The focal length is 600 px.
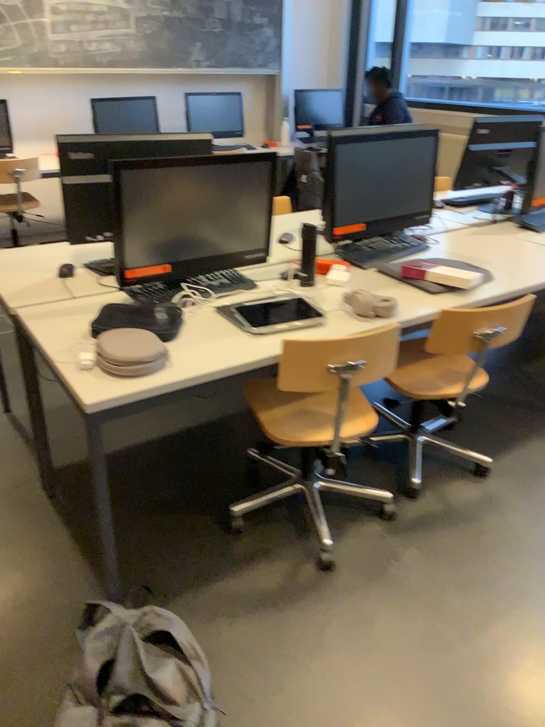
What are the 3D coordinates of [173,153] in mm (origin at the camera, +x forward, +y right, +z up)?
(2107, -343, 706)

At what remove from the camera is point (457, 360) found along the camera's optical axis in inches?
90.2

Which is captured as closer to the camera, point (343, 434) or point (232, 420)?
point (343, 434)

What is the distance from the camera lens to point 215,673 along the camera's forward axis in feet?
5.15

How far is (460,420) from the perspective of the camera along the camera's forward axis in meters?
2.76

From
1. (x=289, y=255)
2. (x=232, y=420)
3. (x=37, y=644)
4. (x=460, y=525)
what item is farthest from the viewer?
(x=232, y=420)

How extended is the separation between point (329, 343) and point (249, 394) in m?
0.50

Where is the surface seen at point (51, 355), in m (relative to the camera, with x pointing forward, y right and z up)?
(1.59, -0.58, 0.00)

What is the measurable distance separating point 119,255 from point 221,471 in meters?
0.93

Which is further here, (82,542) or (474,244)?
(474,244)

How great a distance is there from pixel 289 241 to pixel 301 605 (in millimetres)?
1399

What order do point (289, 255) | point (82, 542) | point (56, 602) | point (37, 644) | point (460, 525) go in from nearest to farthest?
point (37, 644)
point (56, 602)
point (82, 542)
point (460, 525)
point (289, 255)

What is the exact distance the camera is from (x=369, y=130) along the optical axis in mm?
2387

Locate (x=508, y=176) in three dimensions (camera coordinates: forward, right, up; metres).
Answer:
(3.10, 1.22, 0.92)

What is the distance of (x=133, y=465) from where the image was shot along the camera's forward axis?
2379mm

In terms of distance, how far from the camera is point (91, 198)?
2.15 meters

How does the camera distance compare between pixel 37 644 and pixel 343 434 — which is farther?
pixel 343 434

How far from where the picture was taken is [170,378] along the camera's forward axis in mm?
1538

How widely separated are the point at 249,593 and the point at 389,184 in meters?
1.68

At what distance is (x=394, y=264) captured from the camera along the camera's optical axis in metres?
2.47

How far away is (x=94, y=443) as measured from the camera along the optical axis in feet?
5.28

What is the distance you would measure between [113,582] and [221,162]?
4.39ft

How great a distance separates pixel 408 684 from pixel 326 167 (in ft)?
5.75
